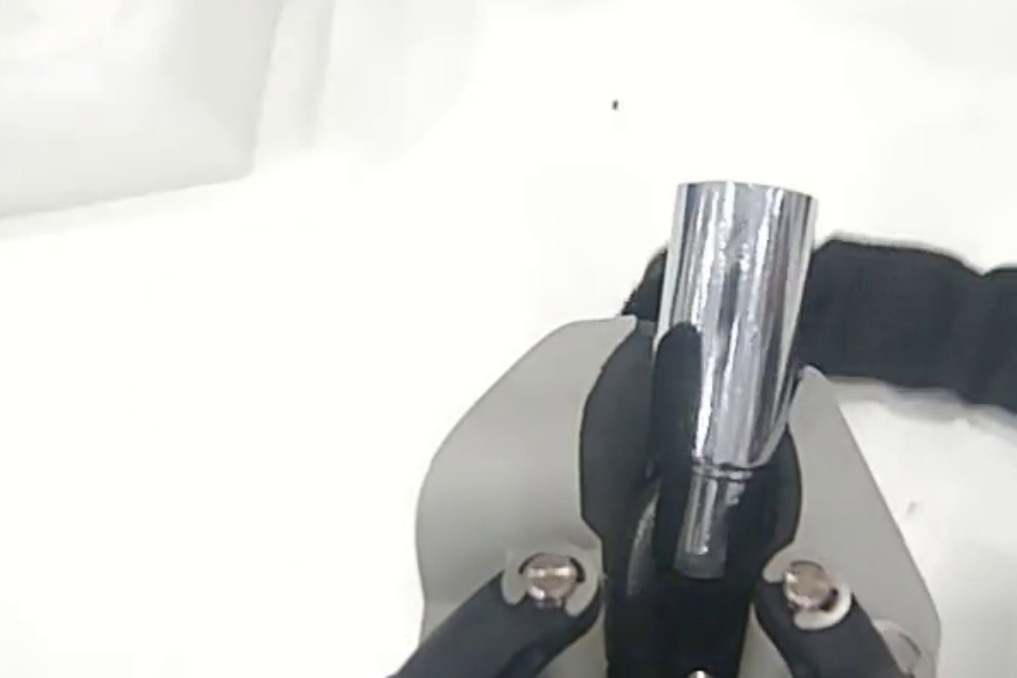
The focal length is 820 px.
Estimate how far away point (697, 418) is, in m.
0.106
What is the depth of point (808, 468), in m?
0.107
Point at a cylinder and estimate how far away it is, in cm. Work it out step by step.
Position in the image: (742, 242)
Endpoints: (701, 578), (746, 183)
Size in pixels = sqrt((746 - 701)**2 + (578 - 183)**2) = 398 px
Real size ~ 5.2 cm
Distance from the camera = focal length * real size / size in pixels = 820 * 5.2 / 398 = 10.7 cm
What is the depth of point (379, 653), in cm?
20.3
